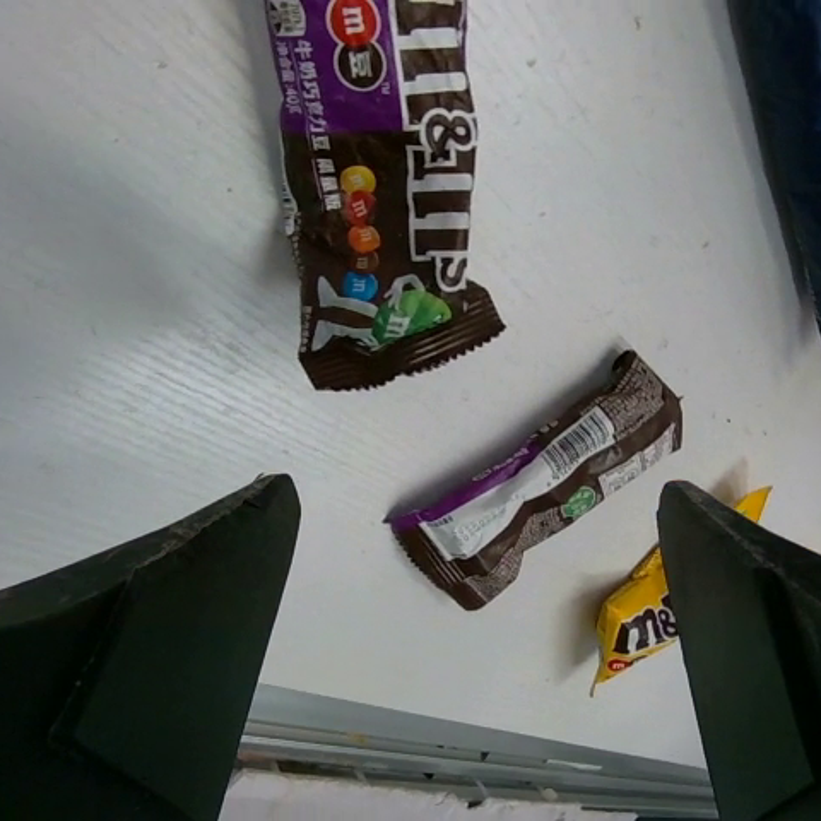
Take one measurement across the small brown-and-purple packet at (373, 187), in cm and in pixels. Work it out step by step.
Physical size: about 5.1 cm
Endpoints: (283, 198), (475, 176)
Size in pixels = sqrt((475 - 283)^2 + (198 - 176)^2) = 193 px
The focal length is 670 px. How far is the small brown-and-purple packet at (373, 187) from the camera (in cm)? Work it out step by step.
Depth = focal length * physical size / size in pixels = 670 * 5.1 / 193 = 17.7 cm
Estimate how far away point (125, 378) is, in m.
0.178
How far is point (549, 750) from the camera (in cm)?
40.4
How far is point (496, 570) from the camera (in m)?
0.266
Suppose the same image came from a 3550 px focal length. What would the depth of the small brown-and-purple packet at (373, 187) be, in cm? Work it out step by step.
Depth = focal length * physical size / size in pixels = 3550 * 5.1 / 193 = 93.8 cm
